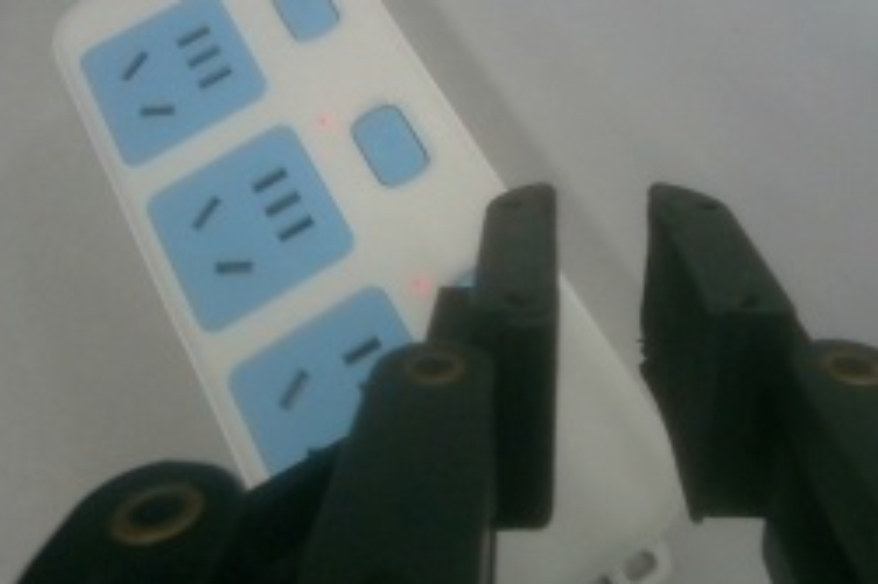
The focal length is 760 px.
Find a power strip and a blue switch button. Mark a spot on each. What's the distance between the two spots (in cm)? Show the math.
Power strip: at (306, 183), depth: about 15.8 cm
Blue switch button: at (390, 141), depth: about 16.1 cm
Difference across the image: about 1.9 cm
Depth difference = 16.1 - 15.8 = 0.3 cm
Straight-line distance = sqrt(difference across the image^2 + depth difference^2) = sqrt(1.9^2 + 0.3^2) = 1.9 cm
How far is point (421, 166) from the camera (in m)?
0.16
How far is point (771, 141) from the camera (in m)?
0.19
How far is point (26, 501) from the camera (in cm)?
16.6
